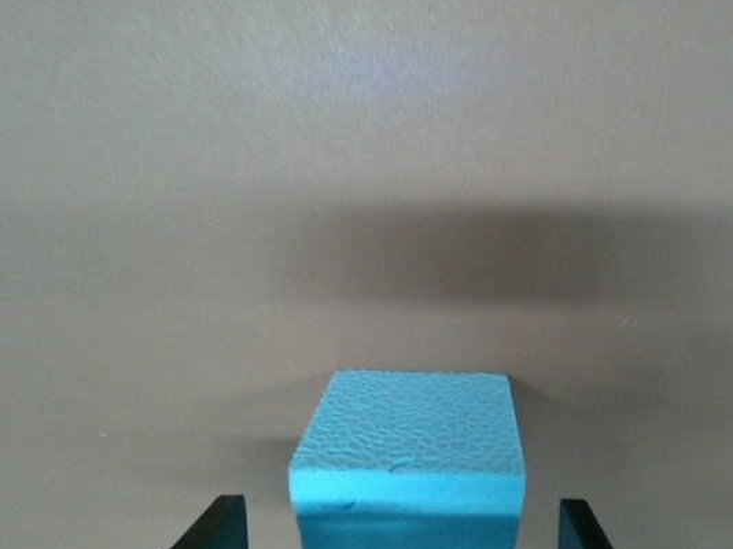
Own-frame vertical gripper shift toward the sky-blue block = up
estimated depth of the sky-blue block = 13.7 centimetres
